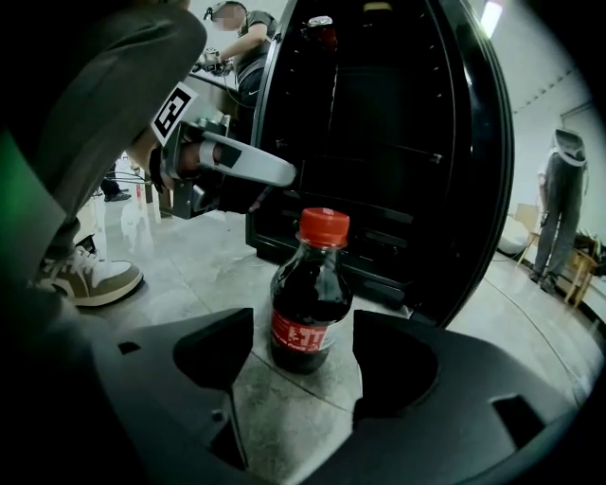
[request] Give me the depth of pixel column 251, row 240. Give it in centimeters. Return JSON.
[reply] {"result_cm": 30.9}
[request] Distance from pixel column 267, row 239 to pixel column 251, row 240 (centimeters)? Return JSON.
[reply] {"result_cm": 4.3}
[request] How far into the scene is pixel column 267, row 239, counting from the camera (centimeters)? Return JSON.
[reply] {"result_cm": 29.4}
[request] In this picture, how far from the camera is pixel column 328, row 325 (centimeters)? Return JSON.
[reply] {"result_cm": 9.9}
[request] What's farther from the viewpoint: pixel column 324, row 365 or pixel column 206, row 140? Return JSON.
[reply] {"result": "pixel column 324, row 365"}
